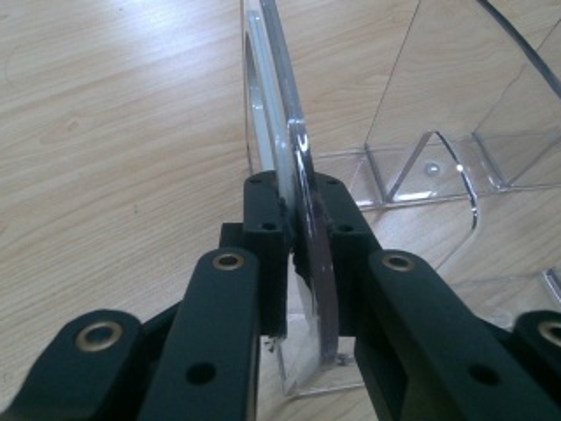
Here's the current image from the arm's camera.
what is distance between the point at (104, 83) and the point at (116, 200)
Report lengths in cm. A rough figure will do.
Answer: 11 centimetres.
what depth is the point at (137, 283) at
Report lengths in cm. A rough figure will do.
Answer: 20 centimetres.
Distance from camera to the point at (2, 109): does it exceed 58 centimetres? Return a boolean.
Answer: False
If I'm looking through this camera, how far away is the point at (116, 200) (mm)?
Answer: 231 millimetres.
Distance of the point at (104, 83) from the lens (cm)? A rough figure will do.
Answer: 28 centimetres.
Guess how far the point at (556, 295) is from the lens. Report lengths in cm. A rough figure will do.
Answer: 21 centimetres.
